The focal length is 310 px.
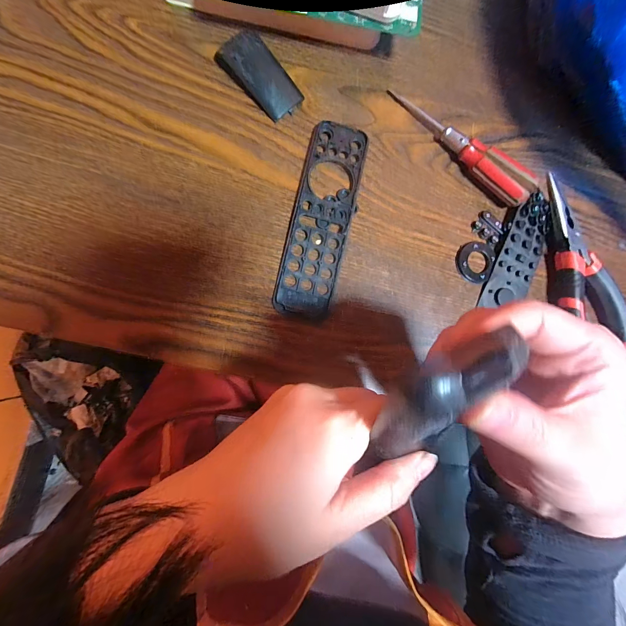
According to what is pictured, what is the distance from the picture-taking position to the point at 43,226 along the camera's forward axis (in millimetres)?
206

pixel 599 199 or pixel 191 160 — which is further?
pixel 599 199

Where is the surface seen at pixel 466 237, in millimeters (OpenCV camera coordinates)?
(127, -62, 253)

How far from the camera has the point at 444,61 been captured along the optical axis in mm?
263

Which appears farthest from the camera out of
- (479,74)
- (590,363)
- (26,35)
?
(479,74)

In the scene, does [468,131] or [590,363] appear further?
[468,131]

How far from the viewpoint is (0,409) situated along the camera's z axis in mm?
707

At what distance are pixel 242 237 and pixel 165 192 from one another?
6.3 cm

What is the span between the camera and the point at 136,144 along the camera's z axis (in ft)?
0.728

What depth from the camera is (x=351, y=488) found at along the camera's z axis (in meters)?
0.128

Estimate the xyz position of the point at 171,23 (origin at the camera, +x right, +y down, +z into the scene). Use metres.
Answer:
(-0.107, -0.219, 0.232)

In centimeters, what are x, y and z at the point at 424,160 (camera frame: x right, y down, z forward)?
(9.3, -12.7, 25.5)

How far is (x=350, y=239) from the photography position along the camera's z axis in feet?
0.791

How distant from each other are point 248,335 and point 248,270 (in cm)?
4.9

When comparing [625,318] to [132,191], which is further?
[625,318]

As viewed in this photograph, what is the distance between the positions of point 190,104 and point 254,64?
2.18 inches

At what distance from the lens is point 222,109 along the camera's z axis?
0.235 meters

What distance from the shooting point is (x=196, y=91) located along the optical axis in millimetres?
233

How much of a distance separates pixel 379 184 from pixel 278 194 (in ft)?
0.267

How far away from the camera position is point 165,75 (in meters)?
0.230

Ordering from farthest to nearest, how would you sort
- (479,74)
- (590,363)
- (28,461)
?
(28,461) > (479,74) > (590,363)

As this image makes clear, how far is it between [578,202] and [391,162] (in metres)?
0.172

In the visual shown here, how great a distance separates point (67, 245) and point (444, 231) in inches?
11.03
